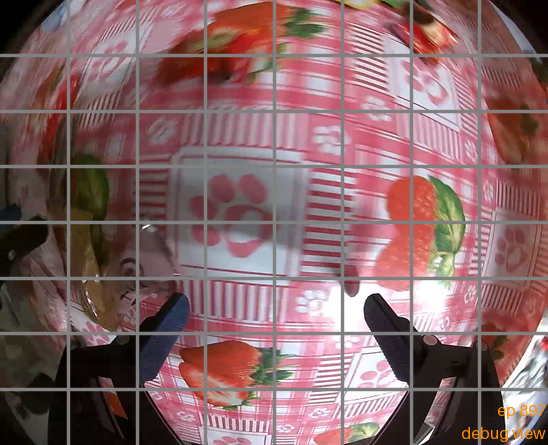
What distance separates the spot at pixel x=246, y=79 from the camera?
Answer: I'd say 98 millimetres.
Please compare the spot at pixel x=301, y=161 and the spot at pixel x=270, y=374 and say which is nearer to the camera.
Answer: The spot at pixel x=301, y=161 is closest.
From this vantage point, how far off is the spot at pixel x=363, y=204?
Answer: Its depth is about 115 millimetres.
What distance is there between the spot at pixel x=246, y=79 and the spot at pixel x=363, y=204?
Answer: It's about 100 millimetres.
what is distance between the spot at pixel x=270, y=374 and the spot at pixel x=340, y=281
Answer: roughly 91 millimetres
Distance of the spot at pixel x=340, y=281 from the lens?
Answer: Roughly 123 millimetres.
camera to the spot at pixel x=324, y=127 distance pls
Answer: Somewhere near 106 millimetres.
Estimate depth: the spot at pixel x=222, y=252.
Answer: Roughly 116 millimetres from the viewpoint.
